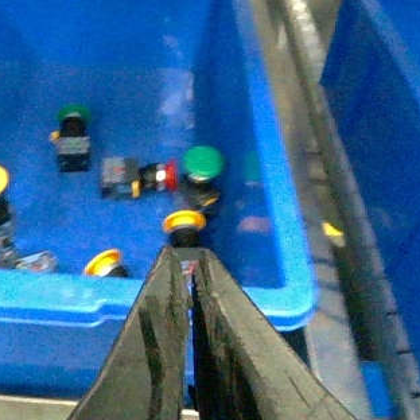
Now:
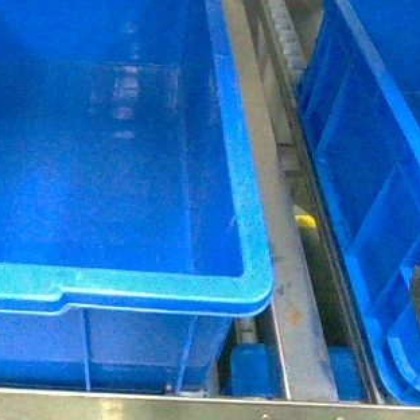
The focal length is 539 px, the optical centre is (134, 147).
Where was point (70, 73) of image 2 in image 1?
[93, 76]
